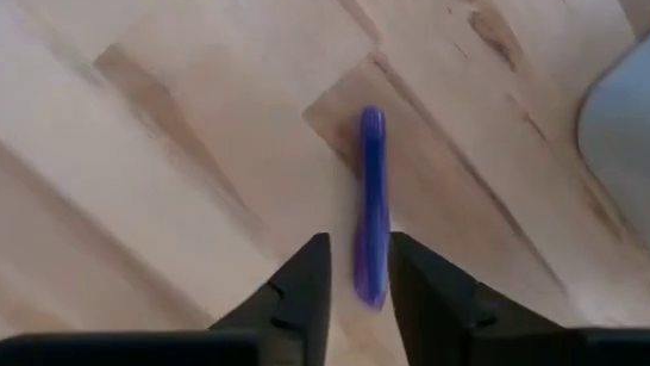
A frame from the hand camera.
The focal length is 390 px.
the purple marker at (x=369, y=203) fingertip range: 0.055 m
